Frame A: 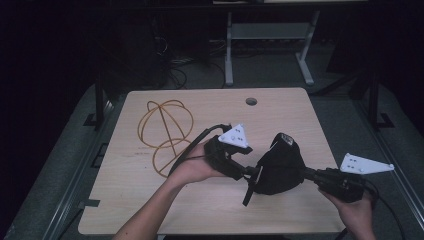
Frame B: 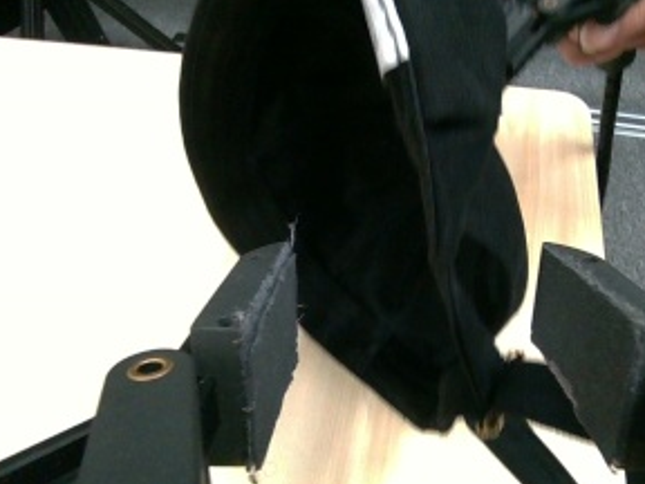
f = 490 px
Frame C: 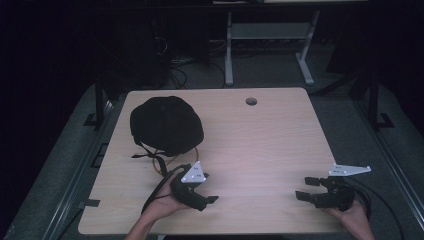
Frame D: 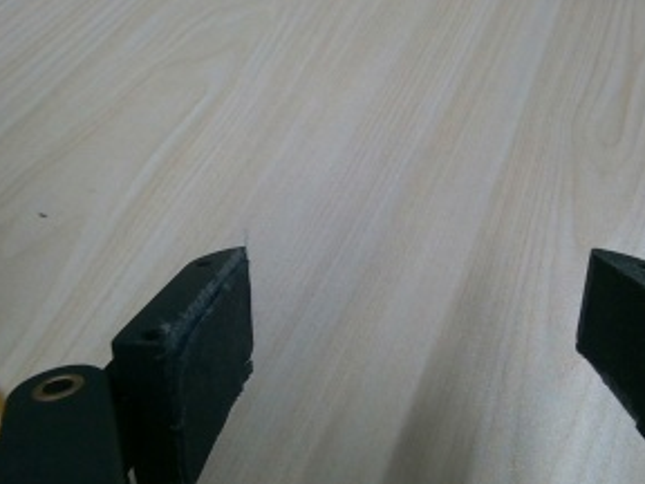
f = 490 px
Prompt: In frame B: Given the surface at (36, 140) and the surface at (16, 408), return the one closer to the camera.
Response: the surface at (16, 408)

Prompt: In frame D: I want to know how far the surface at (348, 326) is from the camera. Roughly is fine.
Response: 151 mm

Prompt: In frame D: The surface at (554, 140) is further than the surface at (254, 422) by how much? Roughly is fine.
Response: 41 mm

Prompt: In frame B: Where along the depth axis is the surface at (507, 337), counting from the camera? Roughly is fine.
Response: 285 mm

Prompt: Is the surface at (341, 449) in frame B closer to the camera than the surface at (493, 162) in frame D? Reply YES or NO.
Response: NO

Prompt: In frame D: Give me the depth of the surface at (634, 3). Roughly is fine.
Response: 217 mm

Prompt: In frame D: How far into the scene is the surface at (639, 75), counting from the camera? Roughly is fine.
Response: 194 mm

